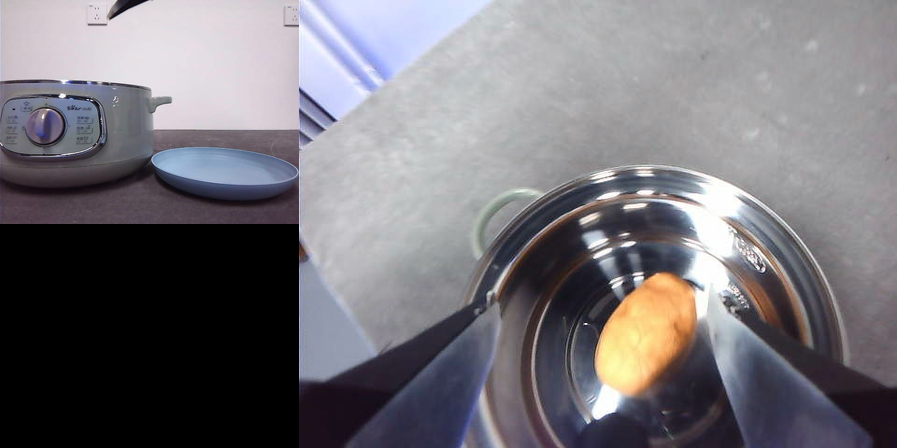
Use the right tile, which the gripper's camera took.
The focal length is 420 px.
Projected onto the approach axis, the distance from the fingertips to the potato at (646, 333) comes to 4.9 in.
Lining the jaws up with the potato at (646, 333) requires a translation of 1.1 in right and 3.9 in down.
